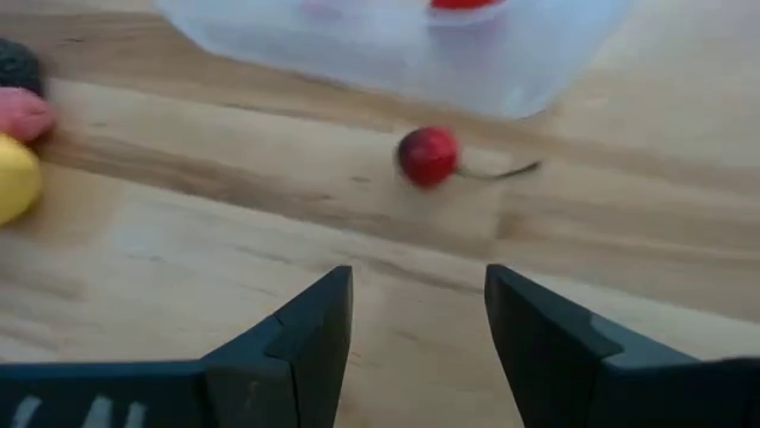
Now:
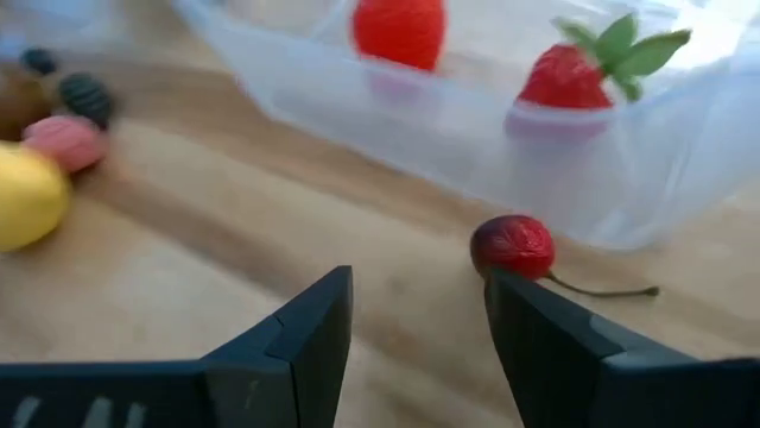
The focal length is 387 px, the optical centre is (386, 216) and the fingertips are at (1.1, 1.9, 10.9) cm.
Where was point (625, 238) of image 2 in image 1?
[527, 106]
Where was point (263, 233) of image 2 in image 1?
[234, 164]
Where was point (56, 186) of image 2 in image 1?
[27, 159]
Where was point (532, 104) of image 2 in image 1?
[443, 8]
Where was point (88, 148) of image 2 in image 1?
[37, 117]
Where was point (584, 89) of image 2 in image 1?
out of view
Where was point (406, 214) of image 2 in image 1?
[352, 120]
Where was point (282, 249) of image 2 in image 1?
[255, 174]
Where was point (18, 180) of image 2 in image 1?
out of view
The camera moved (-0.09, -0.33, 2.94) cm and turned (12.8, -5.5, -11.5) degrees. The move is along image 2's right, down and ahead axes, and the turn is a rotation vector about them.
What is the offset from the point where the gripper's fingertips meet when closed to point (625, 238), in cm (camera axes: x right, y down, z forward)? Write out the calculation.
Same point in image 1: (527, 106)
Lens distortion: small
Corrected for the turn = (527, 106) rotated by (-12.8, 5.5, 11.5) degrees = (577, 226)
Parallax in x = 577 - 625 = -48 px
Pixels from centre = 577 - 386 = 191 px
Depth = (focal length × move right - pixels from centre × move ahead) / parallax = (387 × (-0.09) - 191 × 2.94) / (-48) = (-34.83 - 561.54) / (-48) = -596.37 / (-48) = 12.4 cm
Right of the camera = (x - centre x) × depth / focal length = (625 - 386) × 12.4 / 387 = 7.7 cm
Down from the camera = (y - centre y) × depth / focal length = (238 - 216) × 12.4 / 387 = 0.7 cm
Offset = (right, down, depth) - fingertips = (7.7, 0.7, 12.4) - (1.1, 1.9, 10.9) = (6.6, -1.2, 1.5) cm
If I closed now, would that point be between the fingertips? no
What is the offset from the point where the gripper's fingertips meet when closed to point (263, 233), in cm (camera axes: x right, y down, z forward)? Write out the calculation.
Same point in image 1: (234, 164)
Lens distortion: small
Corrected for the turn = (234, 164) rotated by (-12.8, 5.5, 11.5) degrees = (281, 226)
Parallax in x = 281 - 263 = 18 px
Pixels from centre = 281 - 386 = -105 px
Depth = (focal length × move right - pixels from centre × move ahead) / parallax = (387 × (-0.09) - (-105) × 2.94) / 18 = (-34.83 - (-308.7)) / 18 = 273.87 / 18 = 15.2 cm
Right of the camera = (x - centre x) × depth / focal length = (263 - 386) × 15.2 / 387 = -4.8 cm
Down from the camera = (y - centre y) × depth / focal length = (233 - 216) × 15.2 / 387 = 0.7 cm
Offset = (right, down, depth) - fingertips = (-4.8, 0.7, 15.2) - (1.1, 1.9, 10.9) = (-5.9, -1.2, 4.3) cm
If I closed now, would that point be between the fingertips? no
